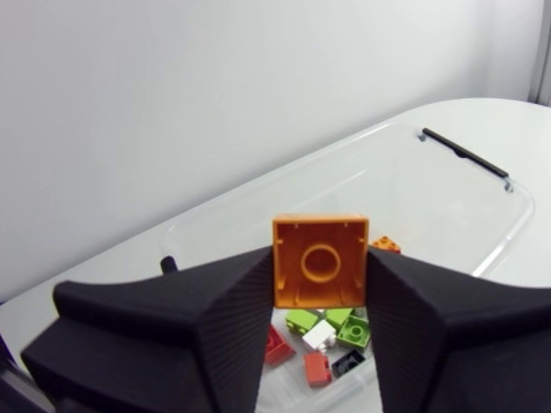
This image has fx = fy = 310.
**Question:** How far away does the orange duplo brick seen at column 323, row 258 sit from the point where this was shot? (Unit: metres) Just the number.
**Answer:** 0.101

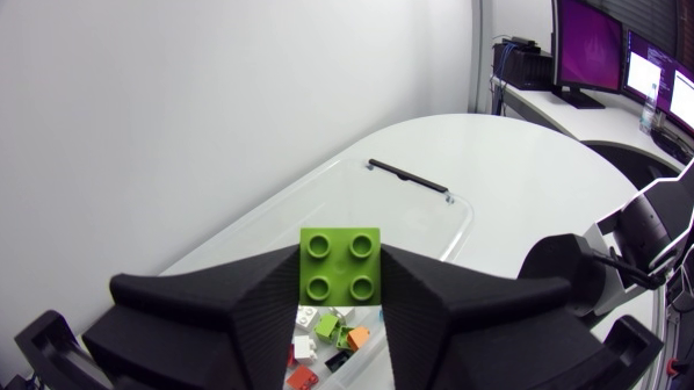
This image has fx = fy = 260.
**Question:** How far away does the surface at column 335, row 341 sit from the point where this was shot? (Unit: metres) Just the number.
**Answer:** 0.315

